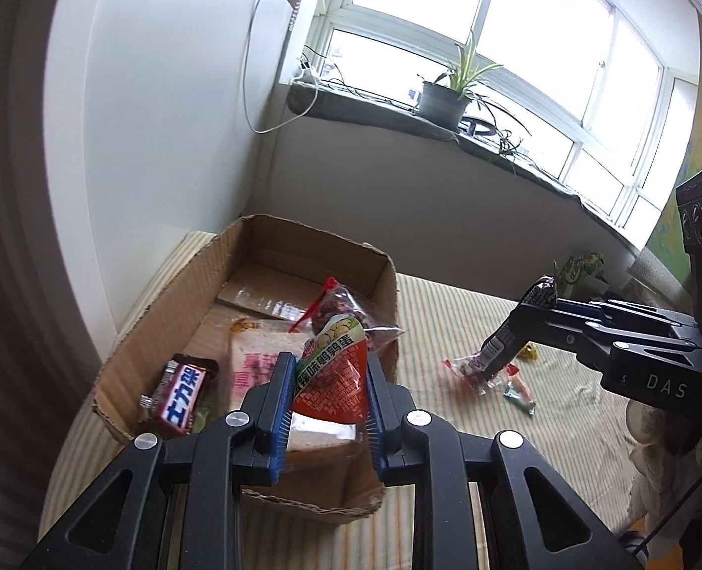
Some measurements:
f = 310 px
### How far is the spot at column 547, row 338 from where the picture was taken in centimetres?
13.3 centimeters.

### How much more remote from the camera is the spot at column 399, row 198 than the red-and-green quail egg pouch @ column 334, row 374 in centimetres?
68.5 centimeters.

### What's the distance between the spot at column 202, row 350 and the spot at column 547, row 338 in centimetres?
24.6 centimeters.

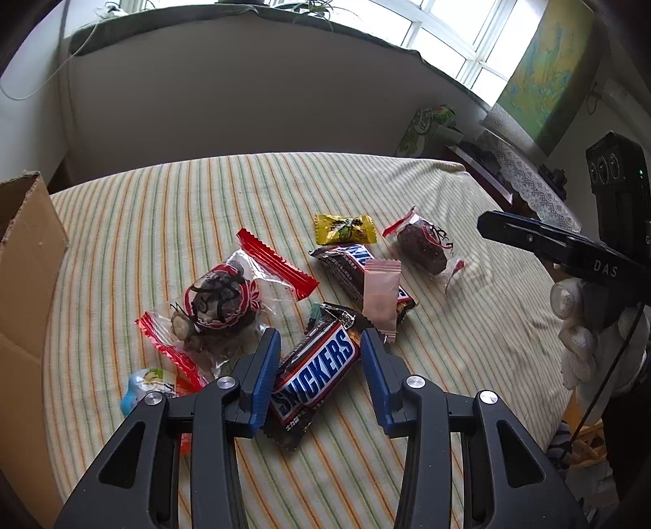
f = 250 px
### How far is the spot at column 365, row 323 from where the picture was taken in centimetres?
13.8 centimeters.

### What's the distance between the striped bed @ column 448, row 195 and the yellow candy @ column 344, row 228 in centimetres?
21.3 centimeters.

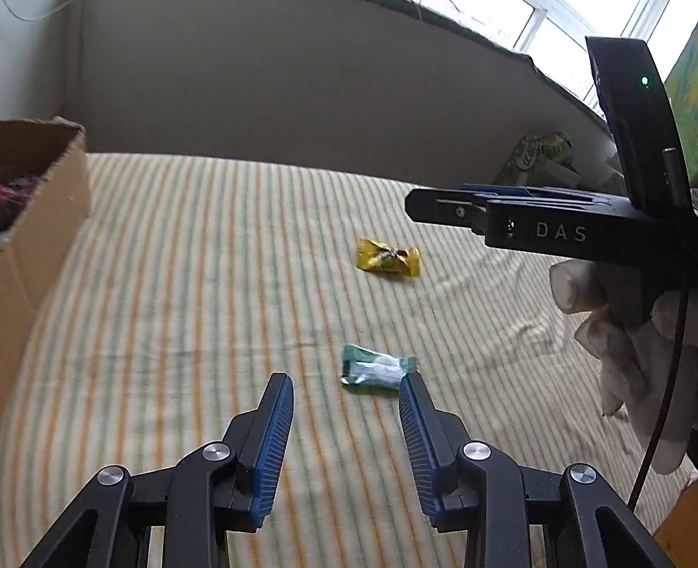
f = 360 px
### How far is the yellow candy wrapper @ column 388, row 257 from where the picture was taken in centimetres?
26.6 centimeters.

### What's the distance between the green candy wrapper @ column 375, row 372 and the yellow candy wrapper @ column 388, row 257 in centimetres?
9.7 centimeters.

